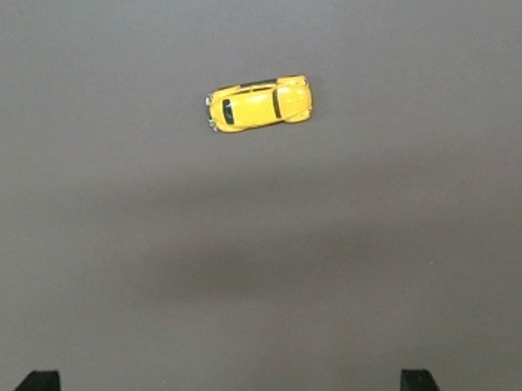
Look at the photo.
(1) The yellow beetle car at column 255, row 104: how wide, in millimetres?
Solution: 44 mm.
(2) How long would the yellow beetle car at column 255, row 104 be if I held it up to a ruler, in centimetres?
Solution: 10.6 cm.
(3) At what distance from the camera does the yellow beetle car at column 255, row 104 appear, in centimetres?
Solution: 58.0 cm.
